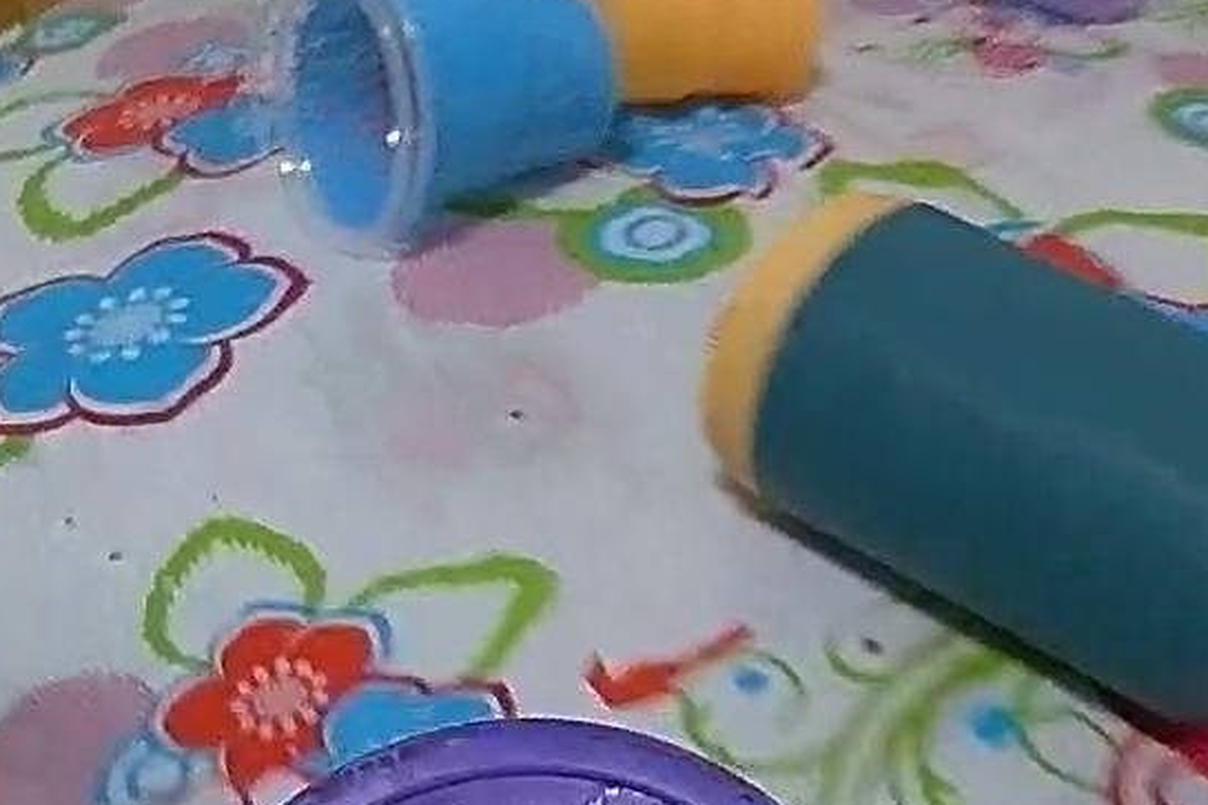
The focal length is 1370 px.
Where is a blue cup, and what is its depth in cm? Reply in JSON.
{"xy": [411, 94], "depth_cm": 31.1}
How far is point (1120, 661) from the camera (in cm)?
20.5
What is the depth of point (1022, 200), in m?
0.365
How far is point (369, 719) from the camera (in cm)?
22.7
